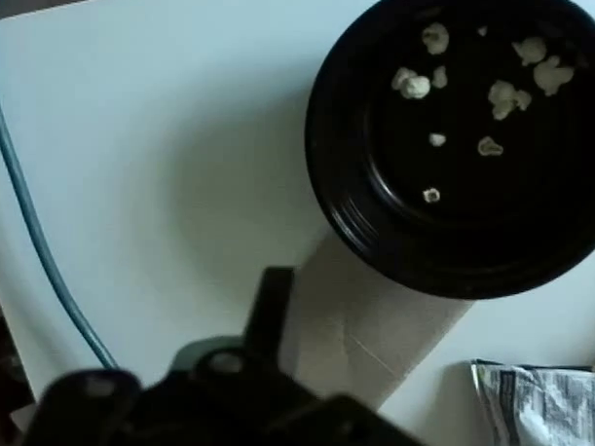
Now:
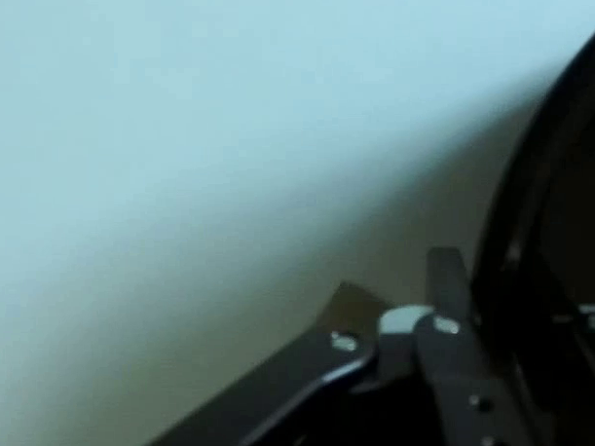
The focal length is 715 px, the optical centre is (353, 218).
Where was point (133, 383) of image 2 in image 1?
[248, 240]
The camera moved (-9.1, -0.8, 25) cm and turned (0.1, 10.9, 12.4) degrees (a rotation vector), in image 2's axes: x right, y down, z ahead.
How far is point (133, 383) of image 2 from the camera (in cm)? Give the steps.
In image 1: (248, 240)
Lens distortion: small
Corrected for the turn = (248, 240) rotated by (-0.1, -10.9, -12.4) degrees = (112, 281)
Shift in y = 281 - 383 = -102 px
Pixels from centre = 281 - 218 = 63 px
Depth = (focal length × move down - pixels from centre × move ahead) / shift = (715 × (-0.8) - 63 × 25) / (-102) = (-572 - 1575) / (-102) = -2147 / (-102) = 21.0 cm
